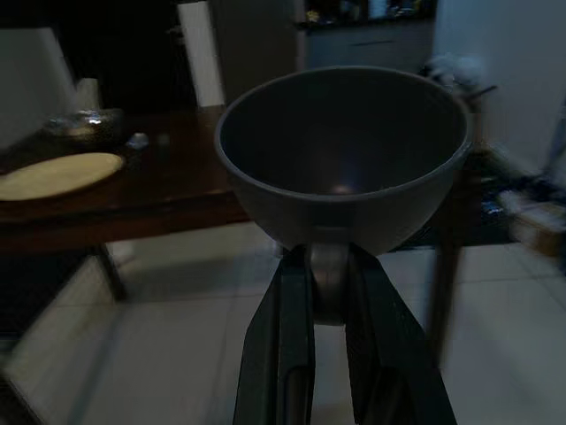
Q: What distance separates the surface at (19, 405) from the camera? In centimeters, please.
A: around 72.8 centimeters
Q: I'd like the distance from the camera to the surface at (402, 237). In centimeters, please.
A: around 11.9 centimeters
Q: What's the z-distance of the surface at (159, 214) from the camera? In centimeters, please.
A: around 52.9 centimeters
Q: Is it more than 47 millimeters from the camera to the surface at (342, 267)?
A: yes
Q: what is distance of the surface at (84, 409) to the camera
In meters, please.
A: around 0.916 meters
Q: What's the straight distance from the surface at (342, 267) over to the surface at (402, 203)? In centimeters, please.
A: around 2.5 centimeters
